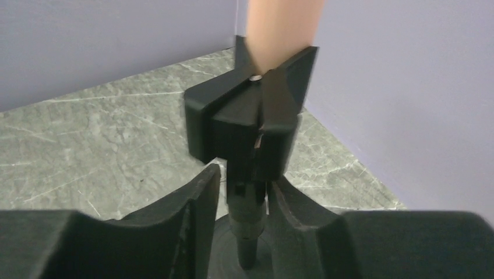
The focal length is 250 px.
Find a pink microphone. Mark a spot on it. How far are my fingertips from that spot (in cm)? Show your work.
Where the fingertips would meet: at (241, 170), depth ≈ 14.9 cm
Pink microphone: at (282, 32), depth ≈ 10.7 cm
Forward = object depth − fingertip depth = 10.7 − 14.9 = -4.2 cm
Right of the fingertips ≈ 1.9 cm
Down from the fingertips ≈ -6.4 cm
Straight-line distance = √(forward² + right² + down²) = √((-4.2)² + 1.9² + (-6.4)²) = 7.9 cm
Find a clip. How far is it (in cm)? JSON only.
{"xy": [250, 125], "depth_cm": 8.3}
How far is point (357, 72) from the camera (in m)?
0.310
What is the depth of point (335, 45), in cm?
32.4
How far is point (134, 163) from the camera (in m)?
0.338
